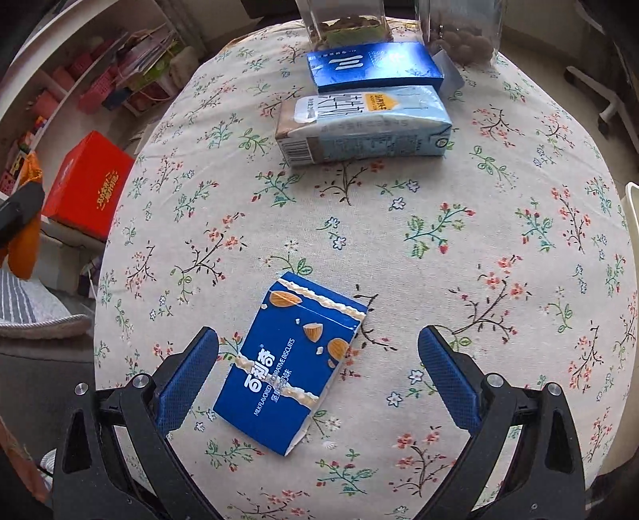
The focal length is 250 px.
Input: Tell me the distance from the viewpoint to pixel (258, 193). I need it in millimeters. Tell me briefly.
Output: 181mm from the camera.
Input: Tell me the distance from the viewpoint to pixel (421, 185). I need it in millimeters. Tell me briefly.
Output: 155mm from the camera.
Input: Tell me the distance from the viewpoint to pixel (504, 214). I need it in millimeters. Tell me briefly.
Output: 135mm from the camera.
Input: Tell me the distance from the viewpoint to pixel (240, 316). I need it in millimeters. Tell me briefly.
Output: 159mm from the camera.
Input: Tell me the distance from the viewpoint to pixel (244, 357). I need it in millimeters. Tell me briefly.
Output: 133mm from the camera.
